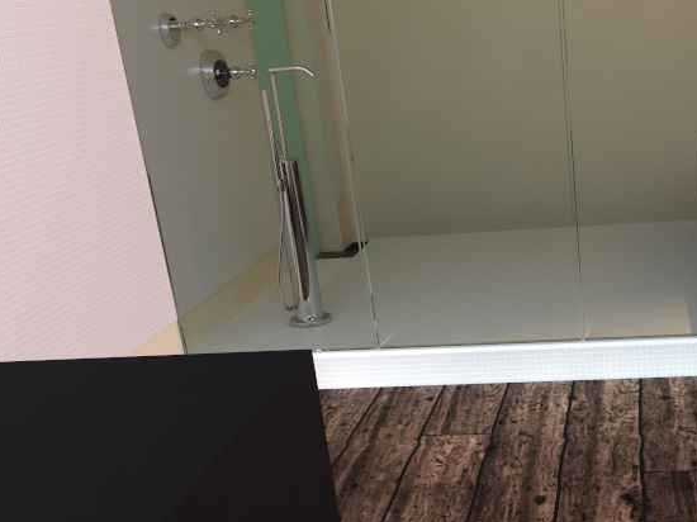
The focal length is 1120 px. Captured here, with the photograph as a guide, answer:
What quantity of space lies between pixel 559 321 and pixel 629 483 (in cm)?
88

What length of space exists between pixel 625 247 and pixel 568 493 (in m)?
0.98

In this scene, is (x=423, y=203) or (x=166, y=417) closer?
(x=166, y=417)

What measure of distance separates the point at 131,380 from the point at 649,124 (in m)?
2.27

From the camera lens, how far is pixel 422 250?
3588 millimetres

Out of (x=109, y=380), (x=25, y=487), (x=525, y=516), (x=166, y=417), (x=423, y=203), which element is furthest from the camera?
(x=423, y=203)

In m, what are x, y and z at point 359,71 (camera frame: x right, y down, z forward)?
(0.04, -0.57, 3.49)

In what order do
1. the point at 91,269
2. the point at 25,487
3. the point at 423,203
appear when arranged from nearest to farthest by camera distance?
the point at 25,487 → the point at 91,269 → the point at 423,203

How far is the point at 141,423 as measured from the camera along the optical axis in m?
1.29

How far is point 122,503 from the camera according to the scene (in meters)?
1.07

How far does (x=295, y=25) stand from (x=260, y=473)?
2.42 m

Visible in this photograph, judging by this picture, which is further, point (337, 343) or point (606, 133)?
point (337, 343)

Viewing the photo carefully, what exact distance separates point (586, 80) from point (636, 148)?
25 centimetres

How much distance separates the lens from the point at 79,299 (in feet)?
10.6

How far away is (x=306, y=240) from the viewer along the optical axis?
3.67m

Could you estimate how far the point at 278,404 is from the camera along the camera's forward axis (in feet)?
4.44

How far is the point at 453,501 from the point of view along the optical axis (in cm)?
278

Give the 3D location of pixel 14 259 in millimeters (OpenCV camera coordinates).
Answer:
(-831, 1, 2931)

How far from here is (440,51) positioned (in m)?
3.42

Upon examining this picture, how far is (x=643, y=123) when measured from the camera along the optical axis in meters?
3.33

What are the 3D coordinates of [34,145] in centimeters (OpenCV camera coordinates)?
(-81, -30, 309)

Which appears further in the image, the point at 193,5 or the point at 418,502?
the point at 193,5

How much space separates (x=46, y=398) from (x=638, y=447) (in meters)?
1.96
